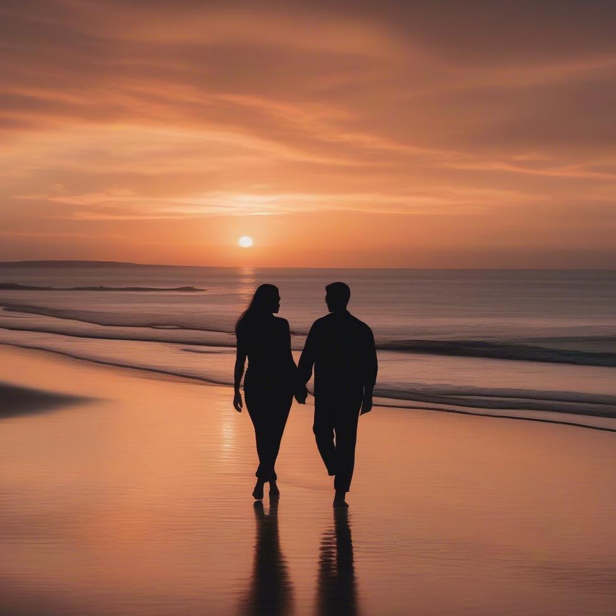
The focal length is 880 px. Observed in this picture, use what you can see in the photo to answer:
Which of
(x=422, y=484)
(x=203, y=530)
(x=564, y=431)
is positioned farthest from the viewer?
(x=564, y=431)

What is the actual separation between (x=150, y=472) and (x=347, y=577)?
12.0 ft

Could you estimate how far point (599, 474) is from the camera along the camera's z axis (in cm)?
899

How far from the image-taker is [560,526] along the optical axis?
6873 mm

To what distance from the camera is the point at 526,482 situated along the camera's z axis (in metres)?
8.47

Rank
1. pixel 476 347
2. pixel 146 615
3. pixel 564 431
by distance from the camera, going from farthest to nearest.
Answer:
pixel 476 347, pixel 564 431, pixel 146 615

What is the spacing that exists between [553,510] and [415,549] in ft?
5.84

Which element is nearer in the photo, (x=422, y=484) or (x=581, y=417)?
(x=422, y=484)

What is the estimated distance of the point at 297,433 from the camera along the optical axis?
1126 cm

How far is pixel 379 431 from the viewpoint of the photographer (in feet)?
38.0

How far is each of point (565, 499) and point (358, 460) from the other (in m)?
2.47

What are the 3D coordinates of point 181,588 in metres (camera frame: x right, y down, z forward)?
(-0.76, 1.68, 5.25)

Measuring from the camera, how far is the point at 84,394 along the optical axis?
15.2 meters

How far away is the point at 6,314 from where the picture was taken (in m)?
51.2

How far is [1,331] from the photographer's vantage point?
3498 centimetres

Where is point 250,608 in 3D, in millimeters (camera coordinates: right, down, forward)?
(-322, 1694, 4929)

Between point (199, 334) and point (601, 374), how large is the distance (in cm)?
1905

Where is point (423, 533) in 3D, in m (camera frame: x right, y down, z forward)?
(0.87, 1.70, 6.62)

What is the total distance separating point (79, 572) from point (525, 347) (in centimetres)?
2870

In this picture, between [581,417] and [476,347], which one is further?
[476,347]

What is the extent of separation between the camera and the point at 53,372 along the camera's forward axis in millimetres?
19411

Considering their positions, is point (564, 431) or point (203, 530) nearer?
point (203, 530)

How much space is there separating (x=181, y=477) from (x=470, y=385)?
11288 millimetres
